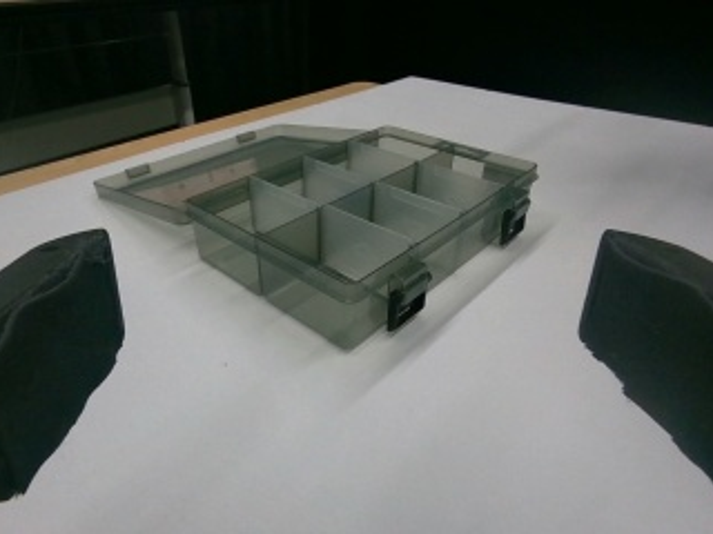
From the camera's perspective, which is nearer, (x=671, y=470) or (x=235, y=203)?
(x=671, y=470)

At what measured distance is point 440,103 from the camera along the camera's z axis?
64.8cm

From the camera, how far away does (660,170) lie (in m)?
0.456

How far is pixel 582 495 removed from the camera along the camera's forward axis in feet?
0.587

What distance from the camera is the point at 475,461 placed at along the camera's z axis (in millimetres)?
188

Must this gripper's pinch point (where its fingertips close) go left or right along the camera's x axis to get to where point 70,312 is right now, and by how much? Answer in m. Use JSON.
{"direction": "left", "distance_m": 0.041}

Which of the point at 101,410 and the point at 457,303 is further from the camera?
the point at 457,303

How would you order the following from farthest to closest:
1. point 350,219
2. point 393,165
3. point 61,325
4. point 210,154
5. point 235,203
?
point 210,154
point 393,165
point 235,203
point 350,219
point 61,325

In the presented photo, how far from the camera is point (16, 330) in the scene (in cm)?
6.1

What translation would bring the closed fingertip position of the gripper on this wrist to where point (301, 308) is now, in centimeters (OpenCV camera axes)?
(-2.5, 2.6, 14.0)

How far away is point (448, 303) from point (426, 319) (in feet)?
0.065

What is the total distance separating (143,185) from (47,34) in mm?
1458

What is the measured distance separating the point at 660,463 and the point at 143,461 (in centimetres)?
19.7

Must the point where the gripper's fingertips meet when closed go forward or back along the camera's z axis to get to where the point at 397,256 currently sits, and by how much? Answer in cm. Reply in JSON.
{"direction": "forward", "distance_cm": 12.3}

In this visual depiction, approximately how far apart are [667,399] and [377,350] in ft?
0.558

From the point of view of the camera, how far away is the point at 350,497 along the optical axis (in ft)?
0.566

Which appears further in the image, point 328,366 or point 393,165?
point 393,165

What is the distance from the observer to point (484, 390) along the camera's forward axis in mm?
220

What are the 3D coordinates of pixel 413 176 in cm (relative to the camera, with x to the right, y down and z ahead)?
(3.8, -6.2, 33.7)

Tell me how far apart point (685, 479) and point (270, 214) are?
9.32 inches

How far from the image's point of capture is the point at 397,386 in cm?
21.9

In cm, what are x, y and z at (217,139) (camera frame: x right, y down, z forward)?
(-14.8, -13.6, 50.3)

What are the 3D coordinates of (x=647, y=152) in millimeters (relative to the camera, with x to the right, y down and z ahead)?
(287, -114, 499)

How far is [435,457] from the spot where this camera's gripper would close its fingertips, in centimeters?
11.7

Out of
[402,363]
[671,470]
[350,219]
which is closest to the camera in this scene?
[671,470]

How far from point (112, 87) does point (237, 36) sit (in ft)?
1.571

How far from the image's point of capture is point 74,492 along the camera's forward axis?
0.546 feet
